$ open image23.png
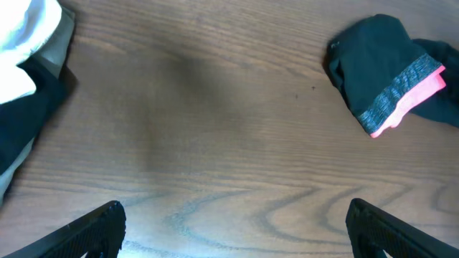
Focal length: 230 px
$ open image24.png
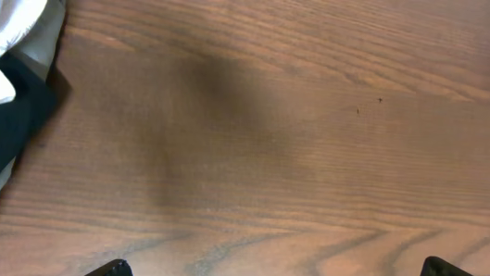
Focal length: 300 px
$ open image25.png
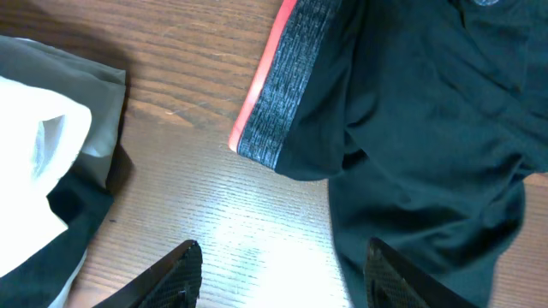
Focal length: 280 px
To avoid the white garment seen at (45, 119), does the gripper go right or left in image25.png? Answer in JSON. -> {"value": "right"}
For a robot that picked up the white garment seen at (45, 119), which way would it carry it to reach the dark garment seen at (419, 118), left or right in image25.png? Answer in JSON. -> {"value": "right"}
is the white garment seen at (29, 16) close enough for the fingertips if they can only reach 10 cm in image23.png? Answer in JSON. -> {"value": false}
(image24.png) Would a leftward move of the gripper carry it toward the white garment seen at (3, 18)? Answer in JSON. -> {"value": true}
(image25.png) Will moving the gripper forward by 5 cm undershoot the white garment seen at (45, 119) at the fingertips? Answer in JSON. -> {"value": true}
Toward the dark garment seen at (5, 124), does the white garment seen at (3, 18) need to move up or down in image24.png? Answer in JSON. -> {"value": "down"}
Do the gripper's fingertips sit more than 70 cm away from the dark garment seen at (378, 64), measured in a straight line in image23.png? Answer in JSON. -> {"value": false}
